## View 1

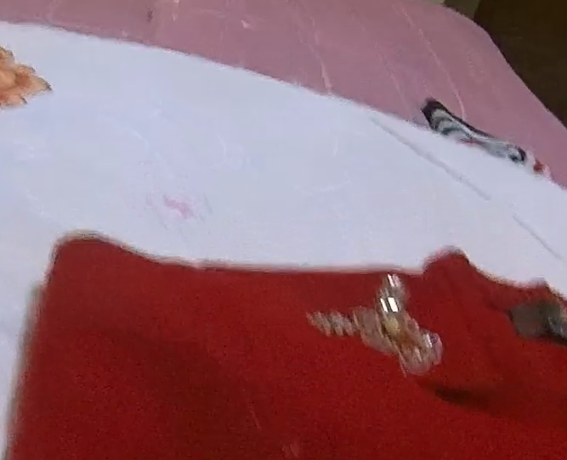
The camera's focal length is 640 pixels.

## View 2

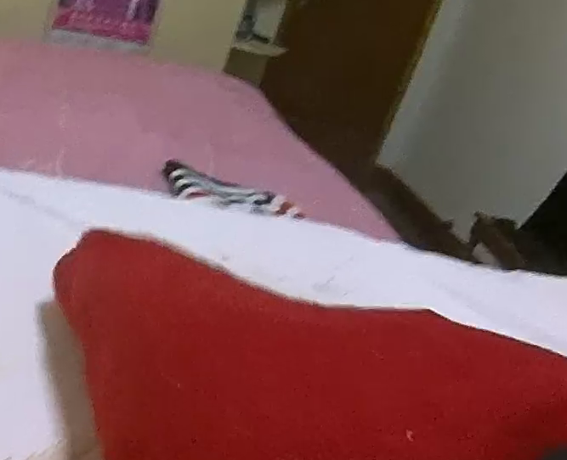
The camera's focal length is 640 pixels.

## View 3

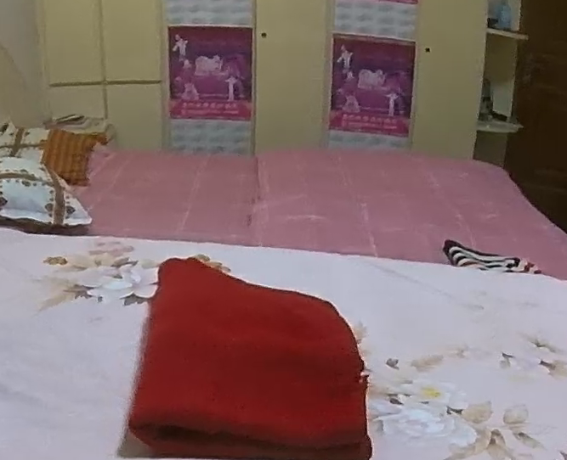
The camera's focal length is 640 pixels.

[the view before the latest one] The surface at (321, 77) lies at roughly 127.3 in from the camera.
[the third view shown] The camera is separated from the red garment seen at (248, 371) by 22.2 in.
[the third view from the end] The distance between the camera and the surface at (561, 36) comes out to 116.8 in.
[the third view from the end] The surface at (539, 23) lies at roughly 115.2 in from the camera.
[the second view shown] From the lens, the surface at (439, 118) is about 131.7 in away.
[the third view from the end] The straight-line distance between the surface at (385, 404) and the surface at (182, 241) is 4.3 in.
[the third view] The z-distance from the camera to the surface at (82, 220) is 66.2 in.
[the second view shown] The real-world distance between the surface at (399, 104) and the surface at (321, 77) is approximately 20.2 in.
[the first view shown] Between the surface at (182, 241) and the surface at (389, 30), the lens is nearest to the surface at (182, 241).
